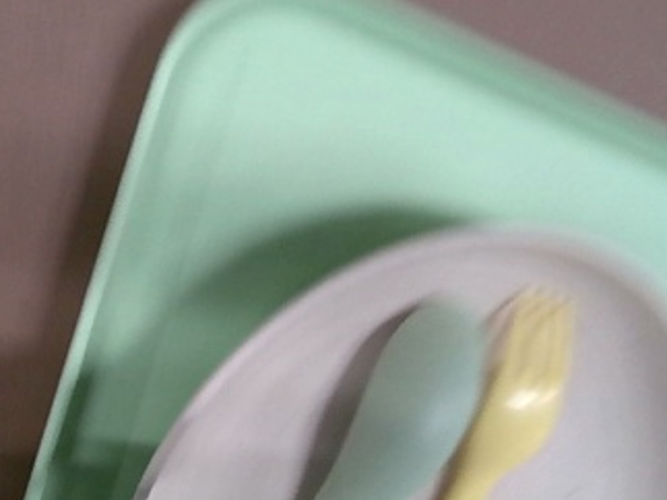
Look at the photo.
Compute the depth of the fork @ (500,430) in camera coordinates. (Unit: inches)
Approximately 9.3 inches.
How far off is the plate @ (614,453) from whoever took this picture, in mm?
Estimated at 268 millimetres.
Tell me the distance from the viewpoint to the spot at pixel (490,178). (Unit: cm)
I'd say 23.3 centimetres.
